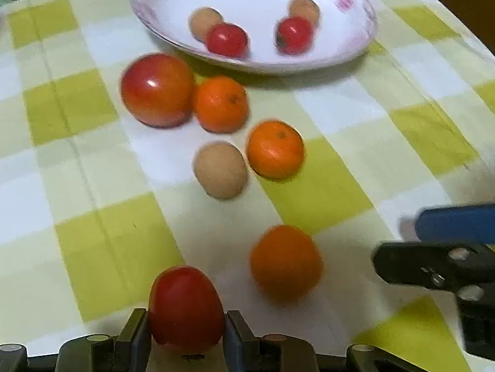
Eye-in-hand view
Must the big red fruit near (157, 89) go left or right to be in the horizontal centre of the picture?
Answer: right
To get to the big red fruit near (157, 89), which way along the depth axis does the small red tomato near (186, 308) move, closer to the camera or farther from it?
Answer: farther
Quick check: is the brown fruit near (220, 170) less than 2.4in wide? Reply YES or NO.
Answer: YES
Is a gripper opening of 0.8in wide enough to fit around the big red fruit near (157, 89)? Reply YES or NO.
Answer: NO
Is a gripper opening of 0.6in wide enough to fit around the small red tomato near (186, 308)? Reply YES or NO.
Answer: NO
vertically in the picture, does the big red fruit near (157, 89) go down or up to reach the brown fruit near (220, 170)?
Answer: down
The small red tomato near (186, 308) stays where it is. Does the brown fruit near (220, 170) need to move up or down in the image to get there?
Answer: down
